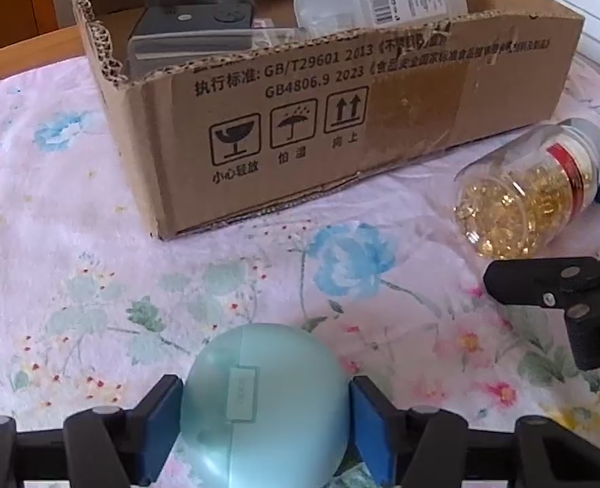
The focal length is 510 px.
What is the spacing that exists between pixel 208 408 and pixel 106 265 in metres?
0.089

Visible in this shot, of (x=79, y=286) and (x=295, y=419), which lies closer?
(x=295, y=419)

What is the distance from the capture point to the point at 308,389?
0.136 m

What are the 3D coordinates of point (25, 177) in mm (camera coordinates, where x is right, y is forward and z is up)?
(-138, 228, 35)

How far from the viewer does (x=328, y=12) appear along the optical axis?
251 millimetres

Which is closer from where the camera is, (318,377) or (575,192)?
(318,377)

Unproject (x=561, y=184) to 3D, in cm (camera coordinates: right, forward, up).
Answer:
(10.8, 18.9, 2.6)

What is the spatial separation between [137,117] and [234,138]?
0.040 metres

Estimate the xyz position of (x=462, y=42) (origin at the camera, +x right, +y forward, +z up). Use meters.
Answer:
(0.072, 0.202, 0.088)

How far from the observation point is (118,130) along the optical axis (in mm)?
182

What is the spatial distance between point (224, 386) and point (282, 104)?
0.102 metres

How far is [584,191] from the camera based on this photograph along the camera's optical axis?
198 millimetres

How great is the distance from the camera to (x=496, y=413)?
0.162 m

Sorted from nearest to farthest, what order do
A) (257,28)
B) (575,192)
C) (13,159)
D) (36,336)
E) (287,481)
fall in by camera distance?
1. (287,481)
2. (36,336)
3. (575,192)
4. (13,159)
5. (257,28)

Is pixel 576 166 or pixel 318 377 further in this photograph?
pixel 576 166

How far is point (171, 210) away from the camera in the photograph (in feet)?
0.626

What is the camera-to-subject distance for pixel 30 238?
0.202 metres

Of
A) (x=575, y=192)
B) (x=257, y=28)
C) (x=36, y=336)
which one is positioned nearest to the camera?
(x=36, y=336)

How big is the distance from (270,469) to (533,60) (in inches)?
9.08

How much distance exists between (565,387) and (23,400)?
0.199 metres

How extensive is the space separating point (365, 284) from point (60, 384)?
0.120m

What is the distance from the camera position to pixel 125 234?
206 mm

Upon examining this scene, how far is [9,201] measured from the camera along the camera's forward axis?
217 mm
